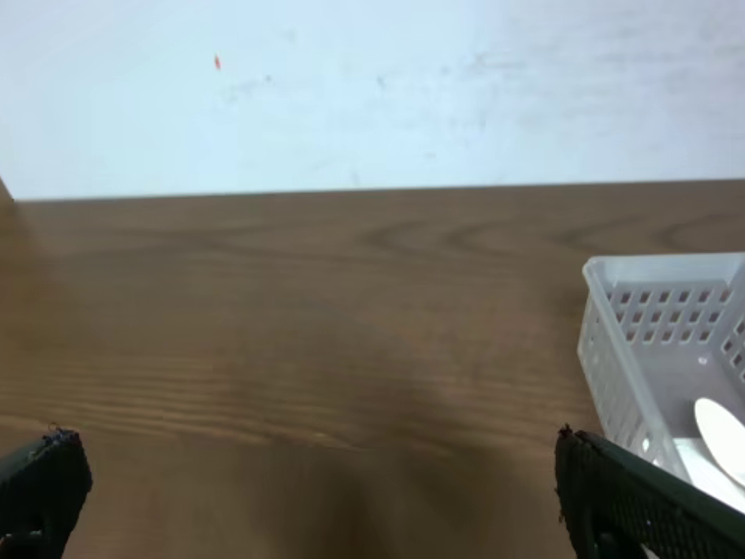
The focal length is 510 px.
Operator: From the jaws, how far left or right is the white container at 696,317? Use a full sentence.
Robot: Measured sideways from the fingers, the position of the white container at 696,317 is 292 millimetres to the right.
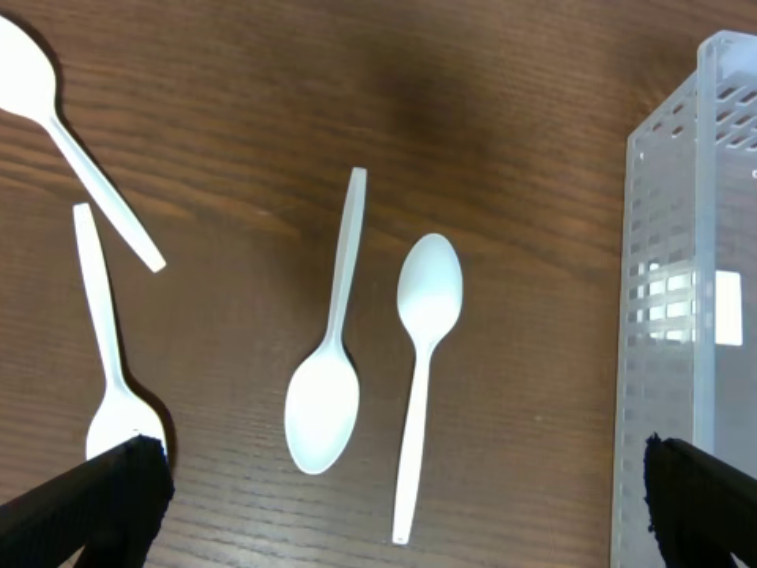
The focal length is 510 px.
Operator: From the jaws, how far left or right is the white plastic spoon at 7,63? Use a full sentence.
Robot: Measured sideways from the fingers, the position of the white plastic spoon at 7,63 is 217 millimetres to the left.
